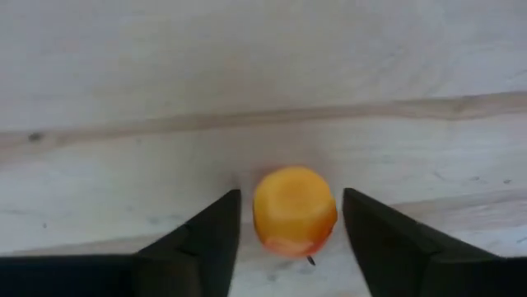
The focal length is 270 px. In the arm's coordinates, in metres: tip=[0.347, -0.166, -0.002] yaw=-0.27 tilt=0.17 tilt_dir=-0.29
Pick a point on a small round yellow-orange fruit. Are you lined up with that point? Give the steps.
Small round yellow-orange fruit: pixel (294, 211)
Where the gripper would land: (290, 198)
Offset right in the picture ≈ -0.004 m
Offset up in the picture ≈ 0.008 m (measured in the arm's xy plane; from this camera angle, the point appears below the landing spot)
Picture right, in the arm's axes = (cos(yaw), sin(yaw)) = (cos(-0.27), sin(-0.27)) = (0.964, -0.267)
Picture up, in the arm's axes = (-sin(yaw), cos(yaw)) = (0.267, 0.964)
Move = offset right × picture right + offset up × picture up = -0.004 × (0.964, -0.267) + 0.008 × (0.267, 0.964) = (-0.002, 0.009) m
Goal = tip + move = (0.347, -0.166) + (-0.002, 0.009) = (0.345, -0.157) m
Distance to move = √((-0.002)² + 0.009²) = 0.009 m
Lined up (within 0.02 m)? 0.009 < 0.02, so yes
